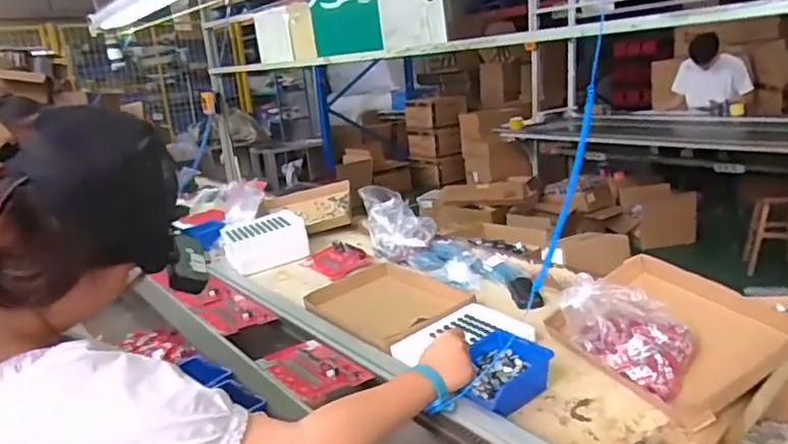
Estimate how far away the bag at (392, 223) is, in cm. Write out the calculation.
Edge pixels: (366, 224), (436, 224)
Actual size ≈ 17.6 cm
Apparent size = 436 - 366 = 70 px
Focal length ≈ 590 px
Distance from the camera = focal length × actual size / apparent size = 590 × 17.6 / 70 = 148.3 cm
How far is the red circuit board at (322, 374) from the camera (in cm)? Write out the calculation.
Edge pixels: (256, 361), (374, 378)
Actual size ≈ 20.6 cm
Apparent size = √((374 - 256)² + (378 - 361)²) = 119 px
Distance from the camera = focal length × actual size / apparent size = 590 × 20.6 / 119 = 102.1 cm
